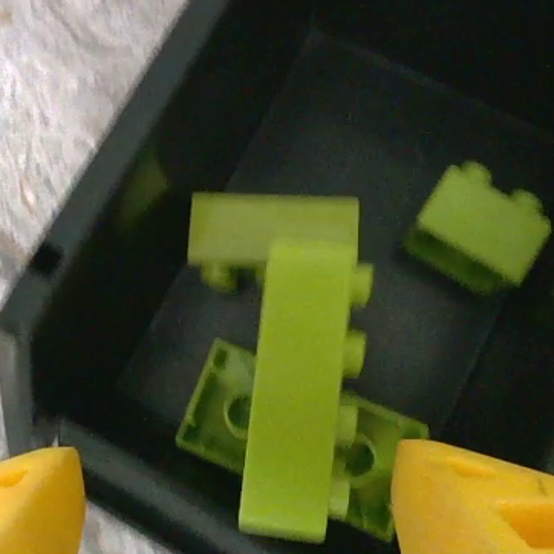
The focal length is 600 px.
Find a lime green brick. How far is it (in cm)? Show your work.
Pixel: (479, 234)
Endpoints: (428, 200), (535, 261)
Size in pixels = sqrt((535 - 428)**2 + (261 - 200)**2) = 123 px
Actual size ~ 3.2 cm
Depth = focal length * actual size / size in pixels = 600 * 3.2 / 123 = 15.6 cm
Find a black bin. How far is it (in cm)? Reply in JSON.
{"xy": [384, 32], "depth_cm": 19.6}
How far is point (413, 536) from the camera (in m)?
0.08
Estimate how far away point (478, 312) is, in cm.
18.9
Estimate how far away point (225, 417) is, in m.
0.17
